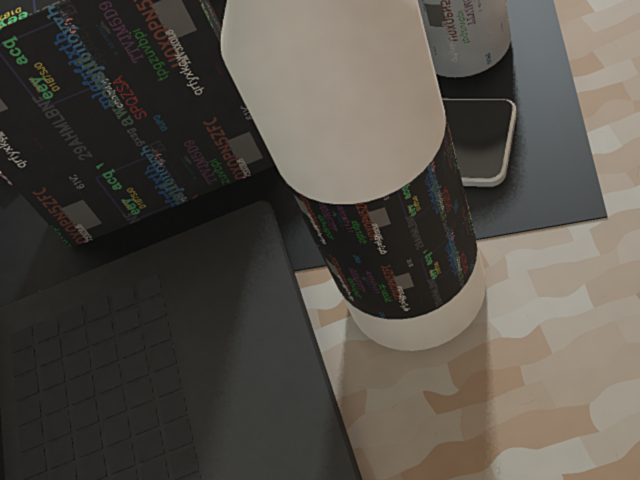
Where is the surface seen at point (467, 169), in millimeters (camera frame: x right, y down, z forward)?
(98, -47, 614)

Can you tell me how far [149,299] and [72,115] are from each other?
0.131 m

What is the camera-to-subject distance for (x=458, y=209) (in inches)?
19.15

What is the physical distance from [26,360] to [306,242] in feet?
0.671

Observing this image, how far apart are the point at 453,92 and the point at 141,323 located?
0.274 metres

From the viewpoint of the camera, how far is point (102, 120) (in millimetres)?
598

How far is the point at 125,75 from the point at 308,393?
227mm

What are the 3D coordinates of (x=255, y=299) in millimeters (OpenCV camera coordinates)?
(-42, 39, 598)

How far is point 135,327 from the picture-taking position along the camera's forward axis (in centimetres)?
61.1

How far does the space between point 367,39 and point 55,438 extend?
1.141ft

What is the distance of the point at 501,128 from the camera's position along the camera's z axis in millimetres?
626

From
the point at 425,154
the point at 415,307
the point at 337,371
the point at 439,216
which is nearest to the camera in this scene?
the point at 425,154

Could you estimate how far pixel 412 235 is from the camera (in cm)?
46.5

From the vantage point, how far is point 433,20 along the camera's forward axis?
24.57 inches

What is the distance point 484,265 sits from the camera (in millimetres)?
581

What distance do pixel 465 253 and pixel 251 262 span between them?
0.535ft

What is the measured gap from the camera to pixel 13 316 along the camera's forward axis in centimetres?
64.6

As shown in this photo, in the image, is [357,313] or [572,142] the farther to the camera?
[572,142]

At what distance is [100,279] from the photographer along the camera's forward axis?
64.3 cm

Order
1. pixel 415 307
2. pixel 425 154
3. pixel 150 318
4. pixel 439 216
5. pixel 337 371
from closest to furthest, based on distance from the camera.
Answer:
pixel 425 154 → pixel 439 216 → pixel 415 307 → pixel 337 371 → pixel 150 318

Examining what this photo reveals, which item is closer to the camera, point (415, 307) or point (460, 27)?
point (415, 307)

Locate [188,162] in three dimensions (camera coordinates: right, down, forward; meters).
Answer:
(-0.092, -0.054, 0.647)

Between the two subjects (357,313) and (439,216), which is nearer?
(439,216)
